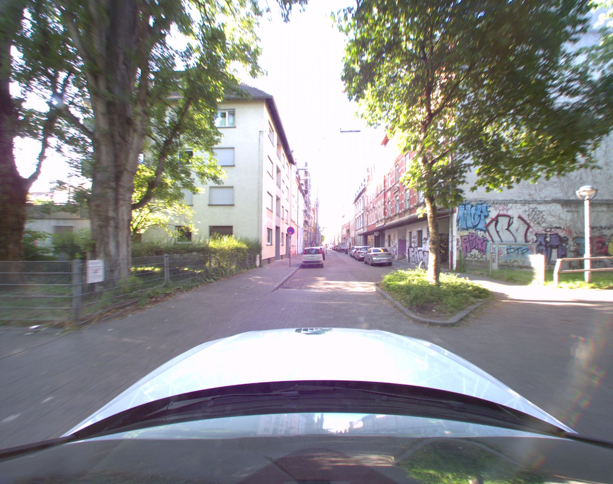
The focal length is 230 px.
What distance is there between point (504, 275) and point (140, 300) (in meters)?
13.7

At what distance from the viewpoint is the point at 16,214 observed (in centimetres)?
660

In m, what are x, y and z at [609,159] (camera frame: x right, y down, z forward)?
(16.94, -4.55, 13.03)

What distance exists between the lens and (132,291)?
18.2ft

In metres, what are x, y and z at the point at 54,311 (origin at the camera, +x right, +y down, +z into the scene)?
(-5.27, 1.43, 4.71)

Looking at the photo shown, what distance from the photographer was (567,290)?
24.9 ft

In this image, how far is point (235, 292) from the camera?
7.17 metres

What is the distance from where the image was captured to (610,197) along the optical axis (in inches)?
511

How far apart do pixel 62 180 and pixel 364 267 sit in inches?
608

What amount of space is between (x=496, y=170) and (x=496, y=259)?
880cm

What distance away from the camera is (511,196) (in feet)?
43.6

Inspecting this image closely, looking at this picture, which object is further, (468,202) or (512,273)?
(468,202)

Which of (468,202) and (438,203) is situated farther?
(468,202)

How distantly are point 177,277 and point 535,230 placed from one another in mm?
18436

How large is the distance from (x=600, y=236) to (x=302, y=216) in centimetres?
3642

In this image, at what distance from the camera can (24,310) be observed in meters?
4.62

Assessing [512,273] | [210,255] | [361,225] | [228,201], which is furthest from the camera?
[361,225]

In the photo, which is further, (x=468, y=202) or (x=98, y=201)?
(x=468, y=202)

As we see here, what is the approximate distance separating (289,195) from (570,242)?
24.0m

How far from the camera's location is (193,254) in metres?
8.03

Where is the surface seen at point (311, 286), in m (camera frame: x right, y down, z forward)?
(0.04, 1.80, 9.11)

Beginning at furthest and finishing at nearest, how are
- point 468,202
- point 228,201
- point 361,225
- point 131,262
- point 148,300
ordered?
point 361,225
point 228,201
point 468,202
point 131,262
point 148,300

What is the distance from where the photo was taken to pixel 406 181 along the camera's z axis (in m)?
8.25
